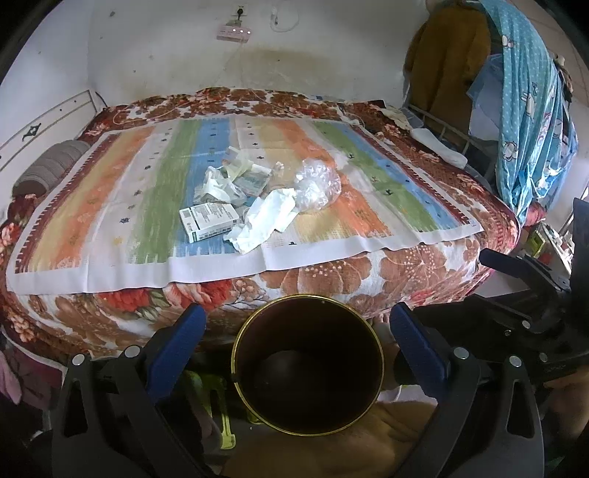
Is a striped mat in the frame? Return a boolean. True
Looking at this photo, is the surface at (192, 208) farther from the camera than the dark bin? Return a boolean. False
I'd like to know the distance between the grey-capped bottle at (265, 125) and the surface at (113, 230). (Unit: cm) Not found.
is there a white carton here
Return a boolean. True
